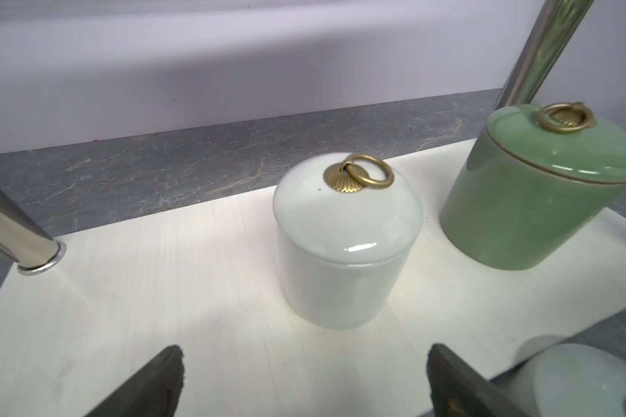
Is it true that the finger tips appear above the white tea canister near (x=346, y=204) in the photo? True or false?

false

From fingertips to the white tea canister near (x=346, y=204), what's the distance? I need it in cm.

roughly 6.4 centimetres

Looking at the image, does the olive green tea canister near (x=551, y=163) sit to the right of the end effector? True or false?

true

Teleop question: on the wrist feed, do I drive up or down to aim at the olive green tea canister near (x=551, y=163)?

up

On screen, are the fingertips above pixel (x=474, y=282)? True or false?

false

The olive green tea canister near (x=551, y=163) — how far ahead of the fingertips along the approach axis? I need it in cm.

roughly 7.0 centimetres

